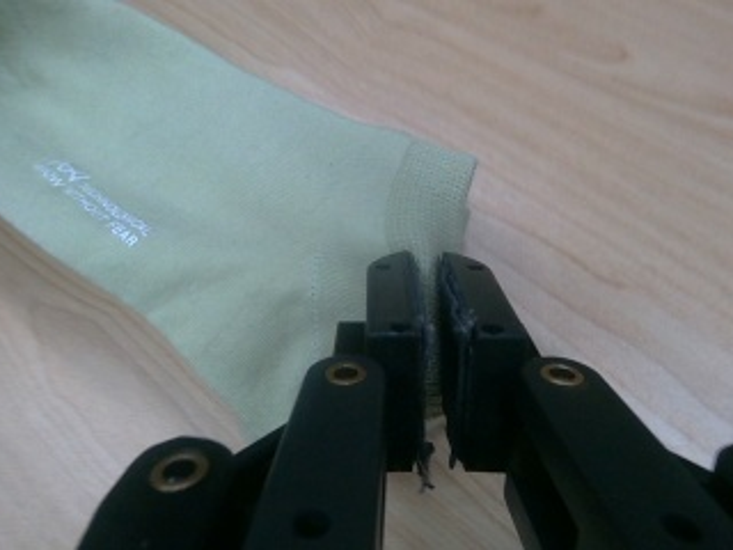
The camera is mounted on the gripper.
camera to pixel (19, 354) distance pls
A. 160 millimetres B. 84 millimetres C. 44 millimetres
A
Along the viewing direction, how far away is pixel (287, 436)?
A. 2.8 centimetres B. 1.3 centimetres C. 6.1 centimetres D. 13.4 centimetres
C
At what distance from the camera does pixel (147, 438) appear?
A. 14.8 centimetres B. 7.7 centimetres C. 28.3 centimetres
A
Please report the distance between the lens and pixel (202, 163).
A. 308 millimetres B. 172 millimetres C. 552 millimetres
B
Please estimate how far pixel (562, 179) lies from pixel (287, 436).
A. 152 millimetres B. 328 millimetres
A
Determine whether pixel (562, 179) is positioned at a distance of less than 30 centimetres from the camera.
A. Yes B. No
A
